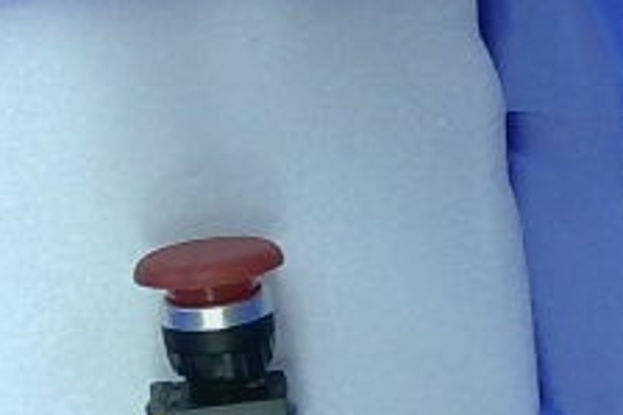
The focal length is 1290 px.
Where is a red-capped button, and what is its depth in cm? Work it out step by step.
Location: (218, 271)
Edge pixels: (134, 271), (268, 271)
Span in pixels = 268 - 134 = 134 px
Real span ≈ 3.3 cm
Depth = focal length · real span / span in pixels = 1290 · 3.3 / 134 = 31.8 cm
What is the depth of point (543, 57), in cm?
29.1
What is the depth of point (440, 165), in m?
0.344
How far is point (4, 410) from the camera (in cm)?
35.2
